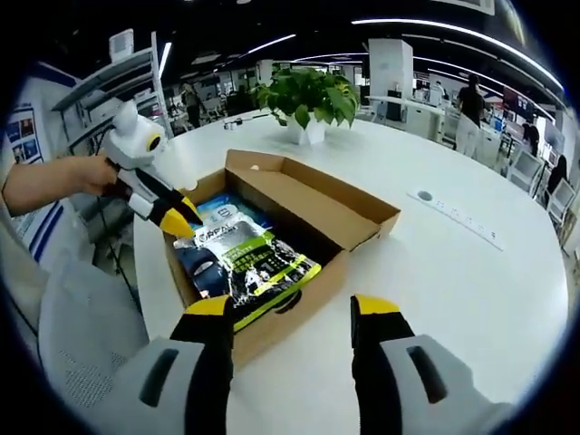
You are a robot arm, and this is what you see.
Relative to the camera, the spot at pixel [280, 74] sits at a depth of 484 mm.
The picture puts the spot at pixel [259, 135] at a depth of 846 mm.
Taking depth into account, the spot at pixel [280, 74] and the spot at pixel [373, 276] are 599 mm apart.
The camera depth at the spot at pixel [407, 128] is 2371 mm.
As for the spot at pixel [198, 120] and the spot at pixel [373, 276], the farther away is the spot at pixel [198, 120].
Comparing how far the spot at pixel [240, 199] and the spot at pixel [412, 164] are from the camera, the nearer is the spot at pixel [240, 199].
